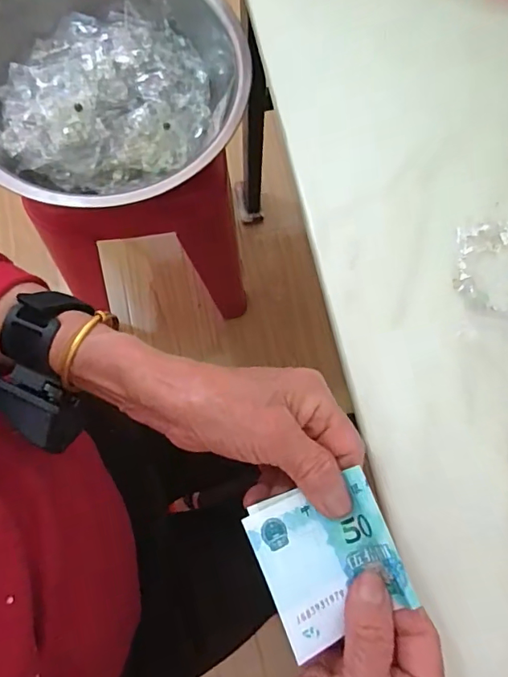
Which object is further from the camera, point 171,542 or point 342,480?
point 171,542

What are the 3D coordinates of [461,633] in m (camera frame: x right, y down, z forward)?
(0.119, 0.169, 0.274)

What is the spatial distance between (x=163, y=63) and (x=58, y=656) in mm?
677

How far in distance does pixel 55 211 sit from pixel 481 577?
648 mm

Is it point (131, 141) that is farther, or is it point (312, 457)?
point (131, 141)

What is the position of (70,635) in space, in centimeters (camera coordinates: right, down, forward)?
(-11.0, 17.9, 28.8)

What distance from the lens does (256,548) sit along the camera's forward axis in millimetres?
236

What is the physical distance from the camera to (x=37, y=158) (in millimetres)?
587

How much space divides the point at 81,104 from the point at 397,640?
63.0 centimetres

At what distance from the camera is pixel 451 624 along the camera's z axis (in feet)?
0.90

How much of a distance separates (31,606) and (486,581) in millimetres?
260

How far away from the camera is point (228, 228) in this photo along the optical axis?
2.349ft

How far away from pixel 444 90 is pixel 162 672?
542 mm

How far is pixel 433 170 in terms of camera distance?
0.35m

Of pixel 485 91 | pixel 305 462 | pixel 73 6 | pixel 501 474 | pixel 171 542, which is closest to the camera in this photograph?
pixel 305 462

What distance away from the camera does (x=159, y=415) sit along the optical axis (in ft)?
0.85

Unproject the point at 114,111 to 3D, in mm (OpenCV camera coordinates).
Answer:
(-182, -297, 633)

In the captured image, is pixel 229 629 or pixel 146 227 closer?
pixel 229 629

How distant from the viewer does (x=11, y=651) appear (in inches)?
9.65

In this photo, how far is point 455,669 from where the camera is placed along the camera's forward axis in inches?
10.53

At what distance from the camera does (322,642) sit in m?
0.23

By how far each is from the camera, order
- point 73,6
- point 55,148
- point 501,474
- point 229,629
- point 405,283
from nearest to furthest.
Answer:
1. point 501,474
2. point 405,283
3. point 229,629
4. point 55,148
5. point 73,6

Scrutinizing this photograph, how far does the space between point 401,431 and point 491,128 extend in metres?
0.24
